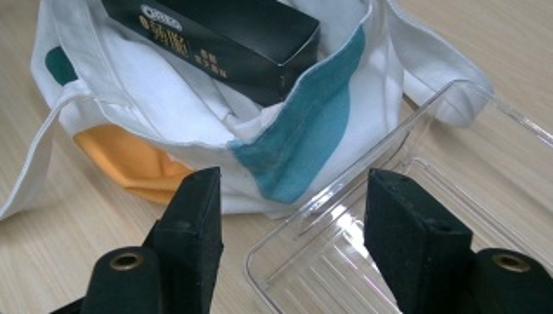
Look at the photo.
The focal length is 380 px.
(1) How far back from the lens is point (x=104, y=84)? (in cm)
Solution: 25.1cm
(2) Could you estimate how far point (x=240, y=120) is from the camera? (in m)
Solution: 0.270m
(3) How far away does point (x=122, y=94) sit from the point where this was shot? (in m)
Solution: 0.253m
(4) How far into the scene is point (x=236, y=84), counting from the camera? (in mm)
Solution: 282mm
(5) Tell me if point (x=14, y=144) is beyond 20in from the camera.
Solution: no
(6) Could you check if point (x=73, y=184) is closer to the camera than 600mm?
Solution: yes
